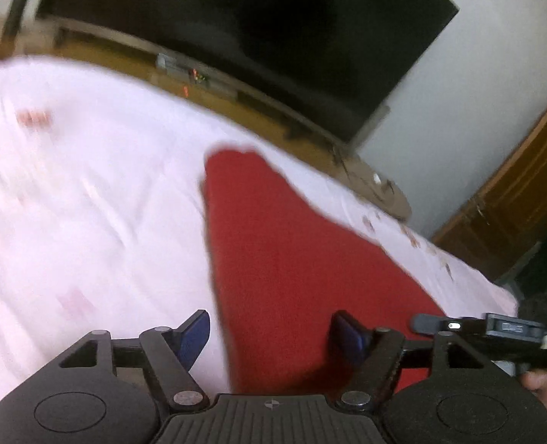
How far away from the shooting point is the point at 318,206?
1.234ft

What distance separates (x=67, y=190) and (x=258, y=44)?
2.371ft

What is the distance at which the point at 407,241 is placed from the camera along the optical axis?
1.722 ft

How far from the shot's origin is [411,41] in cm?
68.6

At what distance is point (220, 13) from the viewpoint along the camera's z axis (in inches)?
24.36

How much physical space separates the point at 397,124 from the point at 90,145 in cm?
124.5

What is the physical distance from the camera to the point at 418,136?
3.935 feet

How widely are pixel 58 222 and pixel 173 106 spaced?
255 mm

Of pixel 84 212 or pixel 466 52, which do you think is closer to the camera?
pixel 84 212

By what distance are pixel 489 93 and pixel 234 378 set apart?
1580 millimetres

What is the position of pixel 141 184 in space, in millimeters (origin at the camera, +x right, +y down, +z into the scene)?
(-101, -30, 205)

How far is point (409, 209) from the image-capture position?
118.4 cm

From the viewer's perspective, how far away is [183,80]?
0.730m

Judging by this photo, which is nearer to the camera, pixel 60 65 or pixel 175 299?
pixel 175 299

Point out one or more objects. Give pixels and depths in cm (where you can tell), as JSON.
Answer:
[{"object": "cloth", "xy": [272, 251]}, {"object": "TV", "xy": [253, 40], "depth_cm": 68.4}, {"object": "sheet", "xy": [81, 213], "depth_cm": 15.1}]

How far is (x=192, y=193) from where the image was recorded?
0.777 ft

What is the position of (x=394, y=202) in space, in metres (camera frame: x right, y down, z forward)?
(0.473, -0.084, 1.073)

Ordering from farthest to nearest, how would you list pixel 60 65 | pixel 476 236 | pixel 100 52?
pixel 476 236
pixel 100 52
pixel 60 65
